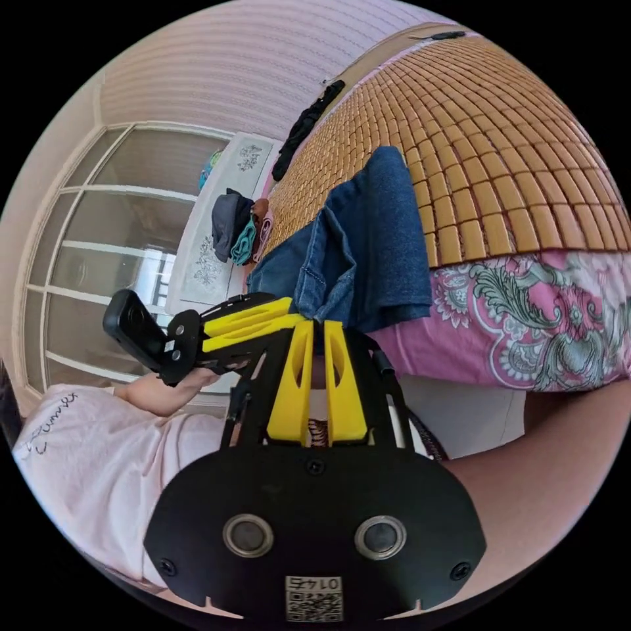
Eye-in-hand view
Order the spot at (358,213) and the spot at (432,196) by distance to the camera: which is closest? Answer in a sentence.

Pretty sure it's the spot at (432,196).

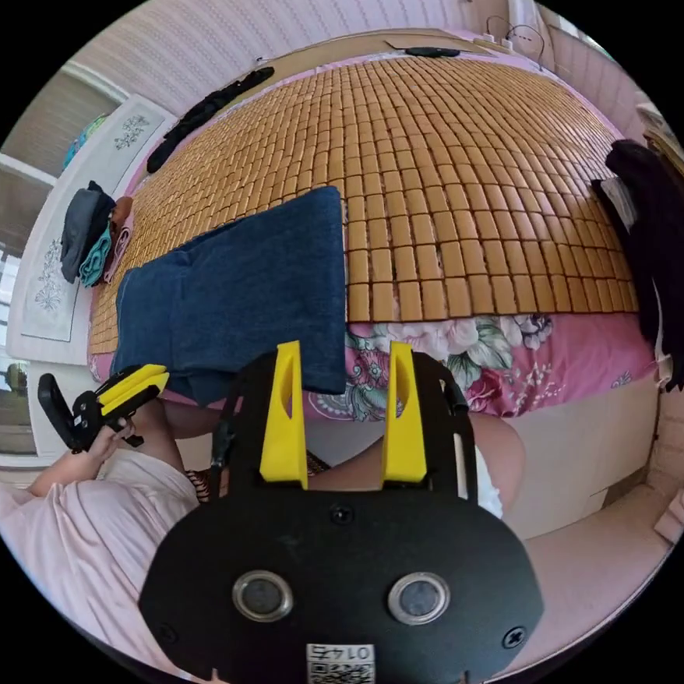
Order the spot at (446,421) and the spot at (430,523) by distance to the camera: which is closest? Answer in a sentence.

Pretty sure it's the spot at (430,523).

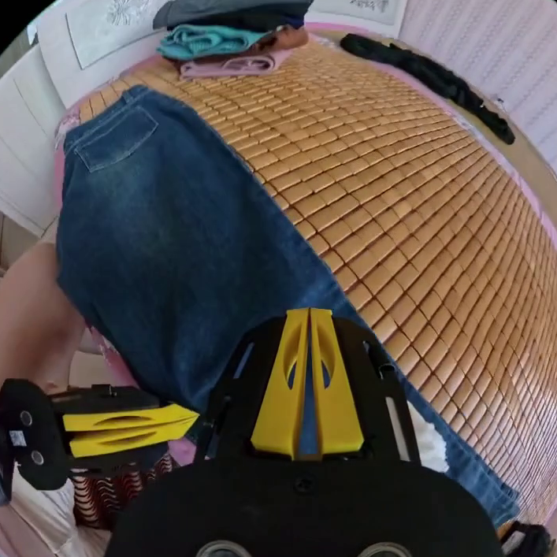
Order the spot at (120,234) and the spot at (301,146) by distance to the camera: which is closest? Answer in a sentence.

Pretty sure it's the spot at (120,234).

